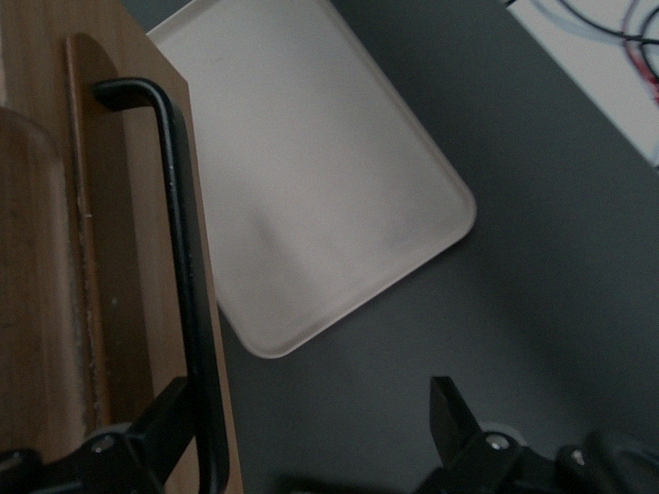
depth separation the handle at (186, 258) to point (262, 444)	10 in
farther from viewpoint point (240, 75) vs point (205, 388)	Point (240, 75)
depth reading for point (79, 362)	5 in
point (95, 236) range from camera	6 in
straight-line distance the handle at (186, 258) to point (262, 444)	13 in
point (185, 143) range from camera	6 in
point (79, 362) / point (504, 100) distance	17 in
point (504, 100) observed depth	16 in
